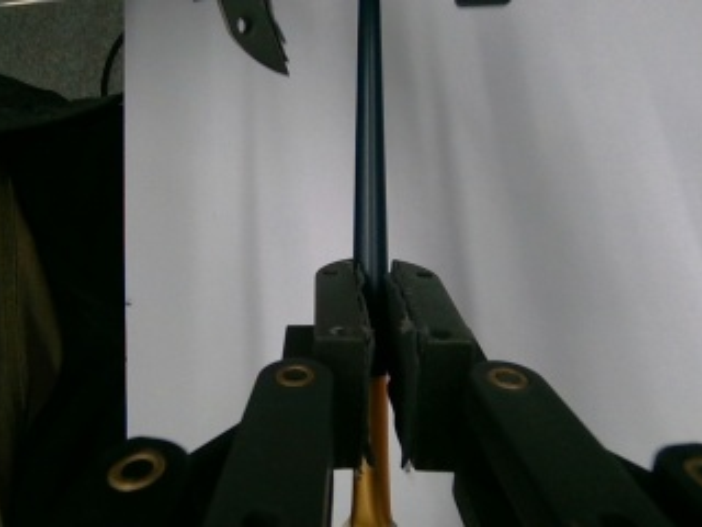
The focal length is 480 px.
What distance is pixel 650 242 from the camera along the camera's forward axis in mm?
229

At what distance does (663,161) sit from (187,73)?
9.68 inches

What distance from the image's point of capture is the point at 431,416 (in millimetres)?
75

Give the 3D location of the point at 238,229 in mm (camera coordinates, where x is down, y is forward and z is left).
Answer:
(-16, 227, 55)

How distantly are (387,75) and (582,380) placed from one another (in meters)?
0.175

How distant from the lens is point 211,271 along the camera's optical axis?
0.221 metres

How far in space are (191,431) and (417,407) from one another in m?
0.158

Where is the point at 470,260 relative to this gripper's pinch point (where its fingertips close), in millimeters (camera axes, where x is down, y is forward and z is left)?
(-10, 112, -53)

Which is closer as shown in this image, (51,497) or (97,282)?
(51,497)

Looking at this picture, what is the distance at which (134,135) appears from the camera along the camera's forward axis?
0.239 metres

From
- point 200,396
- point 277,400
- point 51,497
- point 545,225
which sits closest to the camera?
point 277,400

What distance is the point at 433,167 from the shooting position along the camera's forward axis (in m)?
0.238

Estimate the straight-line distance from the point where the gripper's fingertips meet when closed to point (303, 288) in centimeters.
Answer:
11.0

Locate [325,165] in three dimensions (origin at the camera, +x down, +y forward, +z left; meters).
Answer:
(-0.049, 0.237, 0.013)

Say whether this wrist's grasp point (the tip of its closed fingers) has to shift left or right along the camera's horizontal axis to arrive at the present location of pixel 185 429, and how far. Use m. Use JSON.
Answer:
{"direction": "left", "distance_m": 0.074}

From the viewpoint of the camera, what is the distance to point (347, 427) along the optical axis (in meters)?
0.076

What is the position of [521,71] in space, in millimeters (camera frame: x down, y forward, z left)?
(-100, 254, -89)

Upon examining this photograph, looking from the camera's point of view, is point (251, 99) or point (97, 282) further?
point (97, 282)

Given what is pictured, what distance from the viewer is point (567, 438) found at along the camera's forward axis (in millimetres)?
59

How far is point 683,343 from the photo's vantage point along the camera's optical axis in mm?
216

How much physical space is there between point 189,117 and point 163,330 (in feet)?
0.364

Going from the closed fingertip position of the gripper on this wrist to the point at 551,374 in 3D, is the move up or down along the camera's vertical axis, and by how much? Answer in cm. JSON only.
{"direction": "down", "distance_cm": 3.9}

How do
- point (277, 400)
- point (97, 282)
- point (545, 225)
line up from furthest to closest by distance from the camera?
point (97, 282)
point (545, 225)
point (277, 400)

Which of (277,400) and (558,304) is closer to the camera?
(277,400)

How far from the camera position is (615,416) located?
0.207 meters

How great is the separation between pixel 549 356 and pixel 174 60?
0.240 metres

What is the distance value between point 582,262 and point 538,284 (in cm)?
2.4
